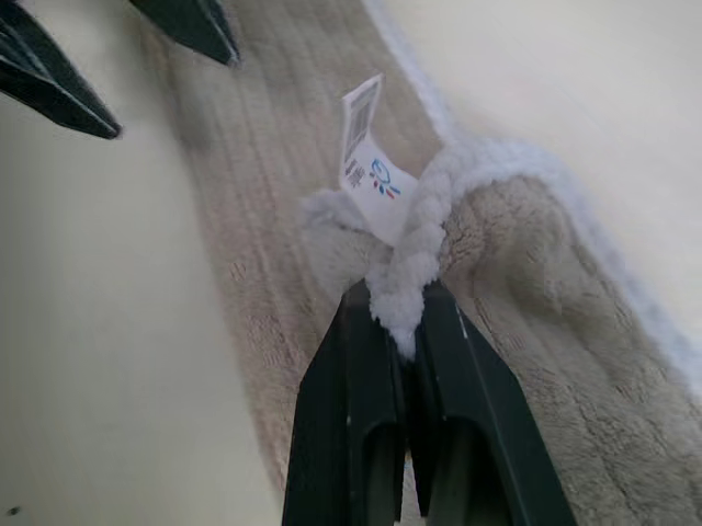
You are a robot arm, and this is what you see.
Is point (462, 334) or point (530, 194) the nearer one?
1: point (530, 194)
2: point (462, 334)
2
Tell me which of point (505, 386) and point (511, 308) is more distant from the lens.
1: point (511, 308)
2: point (505, 386)
1
Tell me: point (268, 183) or point (434, 230), which is nearer the camera?
1: point (434, 230)
2: point (268, 183)
1
Estimate how far point (508, 248) lies from point (268, 183) in the physical scene.
1: 1.8 cm
2: 5.0 cm
3: 8.2 cm
4: 3.0 cm
3
So how far away from us is point (508, 248) in this picture?
1: 10.1 cm
2: 18.7 cm
1
